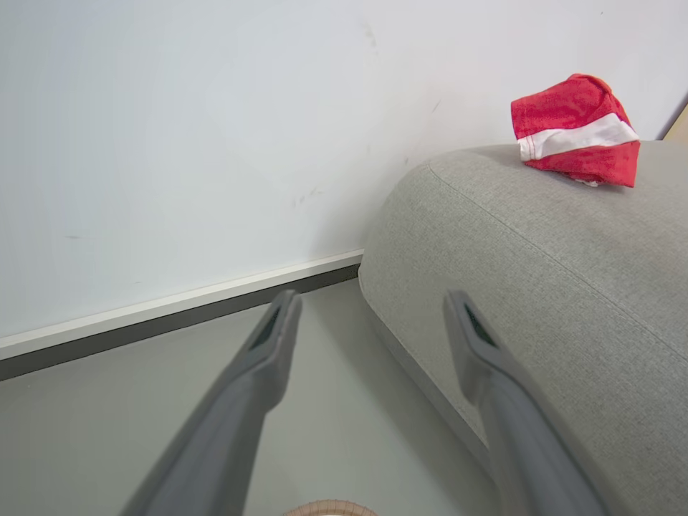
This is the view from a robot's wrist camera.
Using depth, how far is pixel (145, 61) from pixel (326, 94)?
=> 21.1 cm
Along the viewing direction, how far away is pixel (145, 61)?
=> 35.4 cm
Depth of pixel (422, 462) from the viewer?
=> 47.5 cm
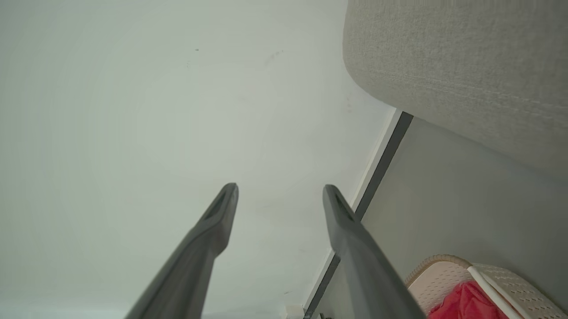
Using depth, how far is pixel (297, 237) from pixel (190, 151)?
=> 48.6 cm
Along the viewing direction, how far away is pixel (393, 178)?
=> 67.5 cm
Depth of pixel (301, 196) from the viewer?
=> 72.1 cm
